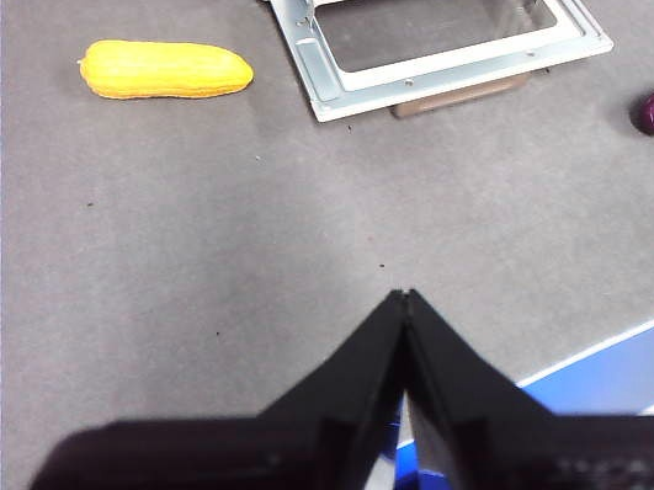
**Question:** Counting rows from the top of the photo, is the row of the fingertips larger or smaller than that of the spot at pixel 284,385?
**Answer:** Smaller

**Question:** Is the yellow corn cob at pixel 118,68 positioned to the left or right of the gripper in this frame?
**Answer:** Left

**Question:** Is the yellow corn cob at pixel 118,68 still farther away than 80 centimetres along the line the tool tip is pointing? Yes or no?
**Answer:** No

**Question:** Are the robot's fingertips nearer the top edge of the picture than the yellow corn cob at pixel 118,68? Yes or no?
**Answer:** No

